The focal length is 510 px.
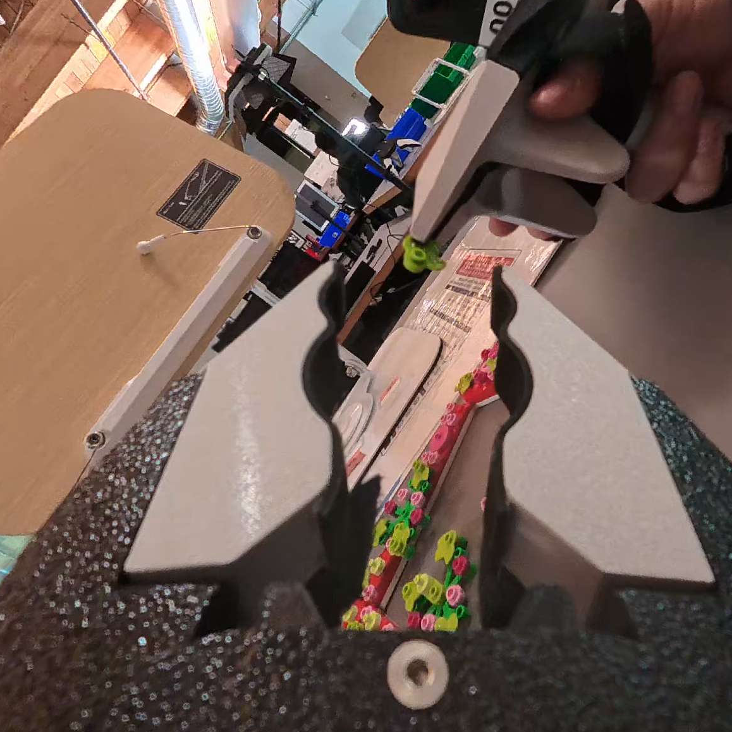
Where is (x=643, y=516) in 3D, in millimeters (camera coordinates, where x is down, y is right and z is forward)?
(20, 38, 68)

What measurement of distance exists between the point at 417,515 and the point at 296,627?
20.3cm

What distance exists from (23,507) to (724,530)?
0.41m

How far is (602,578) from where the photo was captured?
63 millimetres

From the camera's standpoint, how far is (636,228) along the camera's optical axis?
243 mm

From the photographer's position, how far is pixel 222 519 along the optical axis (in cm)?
7.2

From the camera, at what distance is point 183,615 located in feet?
0.21

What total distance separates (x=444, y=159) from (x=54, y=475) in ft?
1.14

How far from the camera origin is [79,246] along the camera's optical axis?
42.3 centimetres

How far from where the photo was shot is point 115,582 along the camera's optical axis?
0.07 m

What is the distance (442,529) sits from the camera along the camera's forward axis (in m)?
0.25

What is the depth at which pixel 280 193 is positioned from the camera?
457 millimetres

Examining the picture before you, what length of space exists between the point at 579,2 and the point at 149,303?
359 millimetres

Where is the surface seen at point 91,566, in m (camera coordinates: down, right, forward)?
(0.024, -0.033, 0.069)

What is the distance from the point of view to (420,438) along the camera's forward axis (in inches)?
13.07

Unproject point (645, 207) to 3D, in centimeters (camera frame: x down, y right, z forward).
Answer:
(-8.4, 14.6, 24.6)

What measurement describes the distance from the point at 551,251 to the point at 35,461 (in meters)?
0.37
